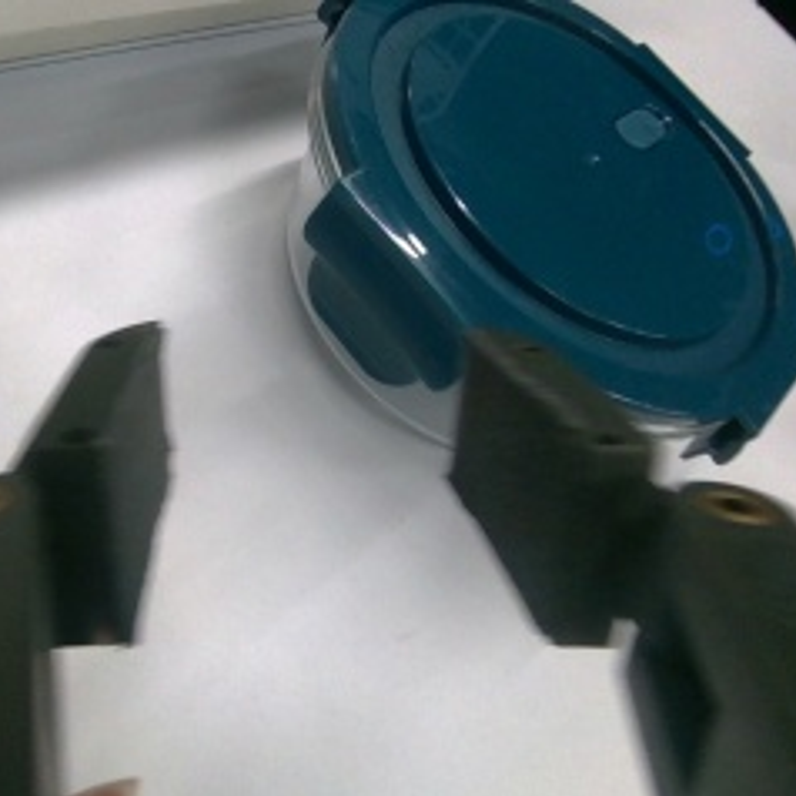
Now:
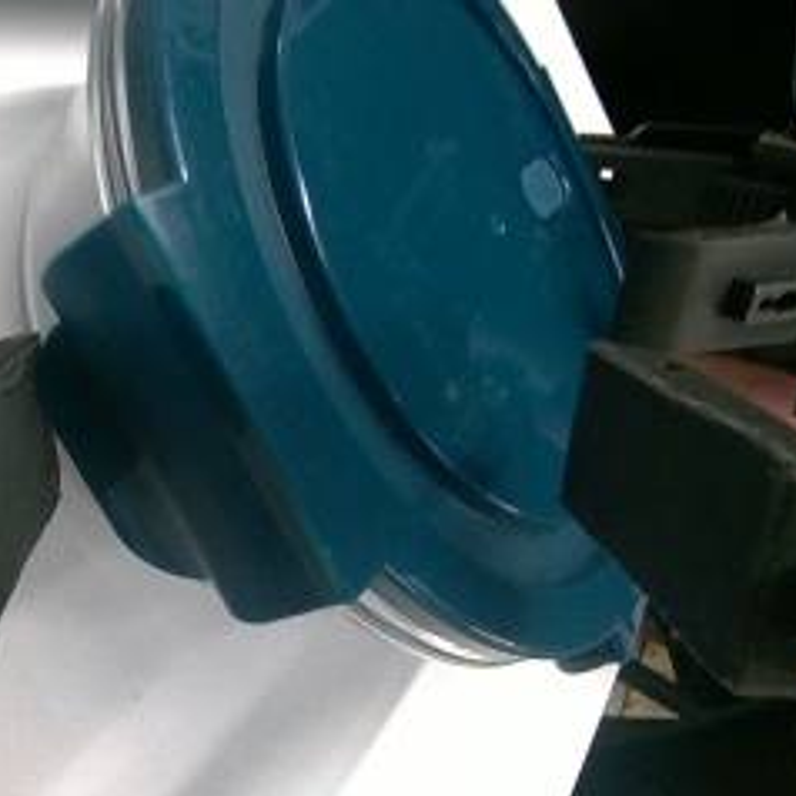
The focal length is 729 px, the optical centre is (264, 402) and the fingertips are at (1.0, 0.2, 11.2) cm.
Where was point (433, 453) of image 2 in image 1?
[549, 292]
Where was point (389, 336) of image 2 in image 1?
[507, 228]
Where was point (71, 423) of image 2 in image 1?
[339, 317]
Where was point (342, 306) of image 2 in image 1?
[471, 219]
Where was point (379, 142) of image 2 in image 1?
[490, 127]
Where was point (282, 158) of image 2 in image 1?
[419, 148]
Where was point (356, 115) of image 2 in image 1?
[470, 115]
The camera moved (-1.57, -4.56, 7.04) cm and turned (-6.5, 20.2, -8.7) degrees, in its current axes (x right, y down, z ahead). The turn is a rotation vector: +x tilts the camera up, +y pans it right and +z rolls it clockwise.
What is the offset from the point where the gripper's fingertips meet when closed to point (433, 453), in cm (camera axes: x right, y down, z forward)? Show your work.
Match in image 1: (549, 292)
Lens distortion: small
With the camera's turn undone = (549, 292) rotated by (6.5, -20.2, 8.7) degrees = (301, 240)
Disparity in y = 240 - 453 = -213 px
Pixels from centre = 240 - 402 = -162 px
Depth = (focal length × move down - pixels from centre × move ahead) / disparity = (729 × (-4.56) - (-162) × 7.04) / (-213) = (-3324.24 - (-1140.48)) / (-213) = -2183.76 / (-213) = 10.3 cm
Right of the camera = (x - centre x) × depth / focal length = (433 - 264) × 10.3 / 729 = 2.4 cm
Down from the camera = (y - centre y) × depth / focal length = (453 - 402) × 10.3 / 729 = 0.7 cm
From the fingertips = (right, down, depth) - fingertips = (2.4, 0.7, 10.3) - (1.0, 0.2, 11.2) = (1.4, 0.5, -0.9) cm
If I closed now, would that point be between the fingertips? yes
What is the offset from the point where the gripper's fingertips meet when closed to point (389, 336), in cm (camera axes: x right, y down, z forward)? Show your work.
Match in image 1: (507, 228)
Lens distortion: small
With the camera's turn undone = (507, 228) rotated by (6.5, -20.2, 8.7) degrees = (274, 169)
Disparity in y = 169 - 336 = -167 px
Pixels from centre = 169 - 402 = -233 px
Depth = (focal length × move down - pixels from centre × move ahead) / disparity = (729 × (-4.56) - (-233) × 7.04) / (-167) = (-3324.24 - (-1640.32)) / (-167) = -1683.92 / (-167) = 10.1 cm
Right of the camera = (x - centre x) × depth / focal length = (389 - 264) × 10.1 / 729 = 1.7 cm
Down from the camera = (y - centre y) × depth / focal length = (336 - 402) × 10.1 / 729 = -0.9 cm
From the fingertips = (right, down, depth) - fingertips = (1.7, -0.9, 10.1) - (1.0, 0.2, 11.2) = (0.7, -1.1, -1.1) cm
If I closed now, would that point be between the fingertips? maybe
